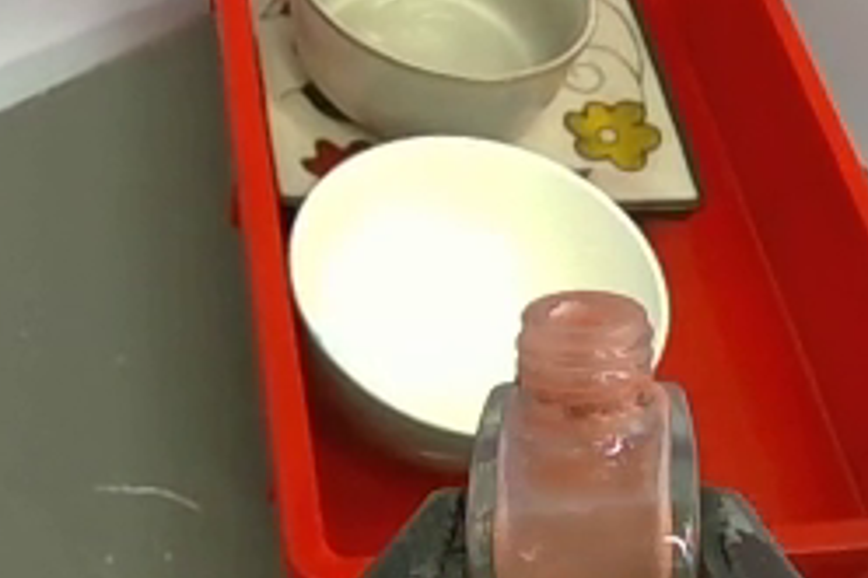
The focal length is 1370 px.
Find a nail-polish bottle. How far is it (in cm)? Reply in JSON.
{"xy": [586, 467], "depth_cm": 11.7}
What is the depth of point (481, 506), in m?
0.120
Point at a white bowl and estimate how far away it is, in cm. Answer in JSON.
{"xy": [439, 12], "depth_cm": 69.6}
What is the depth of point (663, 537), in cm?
11.6
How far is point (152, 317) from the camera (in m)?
0.588
